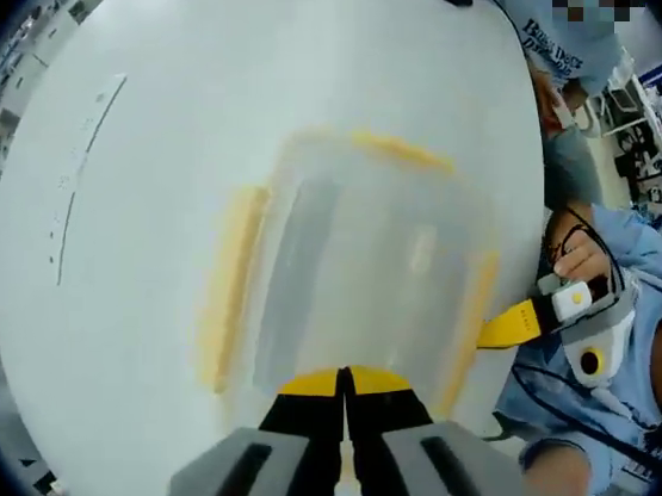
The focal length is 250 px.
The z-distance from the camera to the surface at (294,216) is 20 cm.
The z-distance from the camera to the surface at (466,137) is 21 cm.
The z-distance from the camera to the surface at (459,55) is 22 cm.
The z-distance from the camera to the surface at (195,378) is 19 cm.
